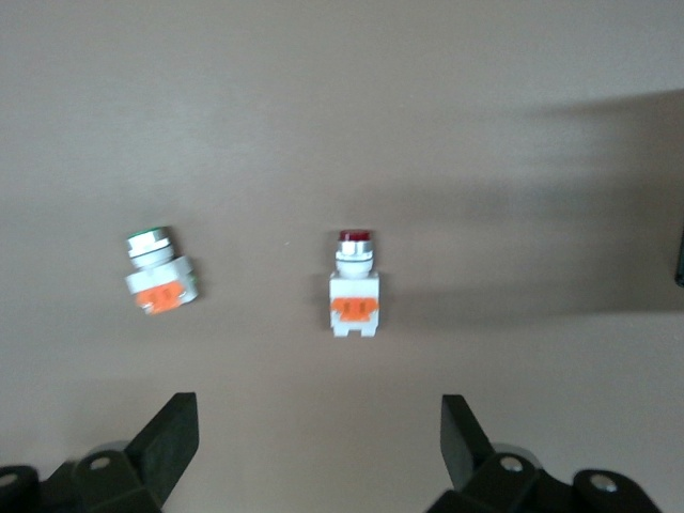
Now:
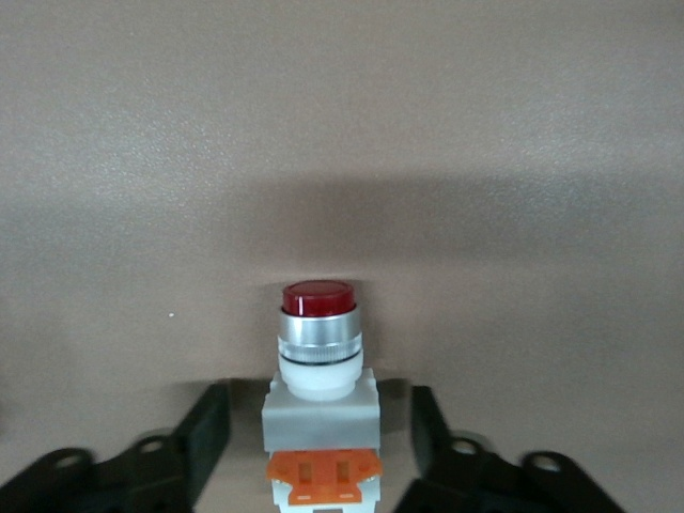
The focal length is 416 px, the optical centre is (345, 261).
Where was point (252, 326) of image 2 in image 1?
[322, 249]
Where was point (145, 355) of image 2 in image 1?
[273, 261]
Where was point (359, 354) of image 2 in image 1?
[371, 259]
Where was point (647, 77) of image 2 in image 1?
[502, 139]
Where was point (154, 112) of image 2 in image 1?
[283, 153]
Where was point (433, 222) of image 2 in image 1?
[405, 203]
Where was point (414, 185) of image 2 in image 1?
[396, 186]
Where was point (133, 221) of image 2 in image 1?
[271, 200]
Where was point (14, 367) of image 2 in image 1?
[215, 265]
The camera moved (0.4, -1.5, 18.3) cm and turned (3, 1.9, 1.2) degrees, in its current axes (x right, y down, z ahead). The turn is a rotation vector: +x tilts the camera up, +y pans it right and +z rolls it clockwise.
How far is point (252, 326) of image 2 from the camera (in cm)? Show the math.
Match in image 1: (322, 249)
Lens distortion: small
Without the rotation = (322, 249) rotated by (-3, -1.9, -1.2) degrees = (308, 271)
Parallax in x = 308 − 252 = 56 px
Pixels from centre = 308 − 345 = -37 px
Depth = (focal length × move right − pixels from centre × move ahead) / parallax = (416 × 0.4 − (-37) × 18.3) / 56 = (166.4 − (-677.1)) / 56 = 843.5 / 56 = 15.1 cm
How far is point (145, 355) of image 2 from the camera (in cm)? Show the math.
Match in image 1: (273, 261)
Lens distortion: small
Without the rotation = (273, 261) rotated by (-3, -1.9, -1.2) degrees = (259, 285)
Parallax in x = 259 − 145 = 114 px
Pixels from centre = 259 − 345 = -86 px
Depth = (focal length × move right − pixels from centre × move ahead) / parallax = (416 × 0.4 − (-86) × 18.3) / 114 = (166.4 − (-1573.8)) / 114 = 1740.2 / 114 = 15.3 cm
